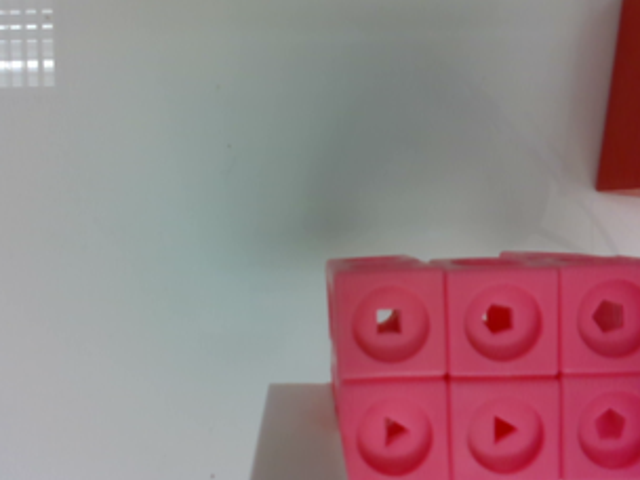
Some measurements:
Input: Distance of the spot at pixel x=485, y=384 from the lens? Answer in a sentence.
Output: The spot at pixel x=485, y=384 has a depth from the camera of 103 mm.
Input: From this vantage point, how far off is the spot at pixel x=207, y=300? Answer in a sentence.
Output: Measured from the camera, the spot at pixel x=207, y=300 is 192 mm away.
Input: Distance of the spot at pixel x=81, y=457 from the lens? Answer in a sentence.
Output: The camera sees the spot at pixel x=81, y=457 at a depth of 194 mm.
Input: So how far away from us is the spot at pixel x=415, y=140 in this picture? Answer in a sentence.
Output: Along the camera's viewing axis, the spot at pixel x=415, y=140 is 190 mm out.
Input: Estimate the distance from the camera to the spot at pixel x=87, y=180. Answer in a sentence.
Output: The spot at pixel x=87, y=180 is at a depth of 189 mm.
